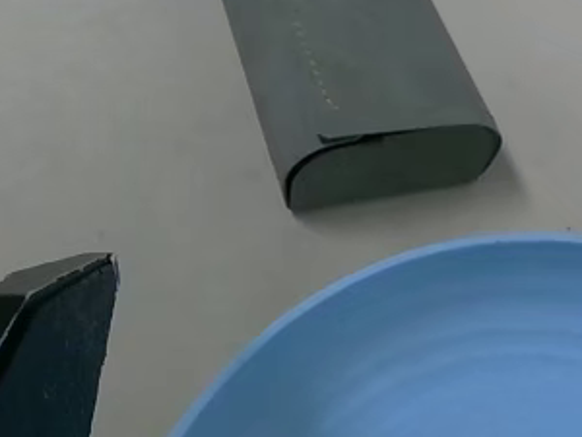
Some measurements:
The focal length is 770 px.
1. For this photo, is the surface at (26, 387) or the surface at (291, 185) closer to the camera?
the surface at (26, 387)
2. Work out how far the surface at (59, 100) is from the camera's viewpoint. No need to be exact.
18 centimeters
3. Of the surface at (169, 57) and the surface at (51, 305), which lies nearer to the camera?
the surface at (51, 305)
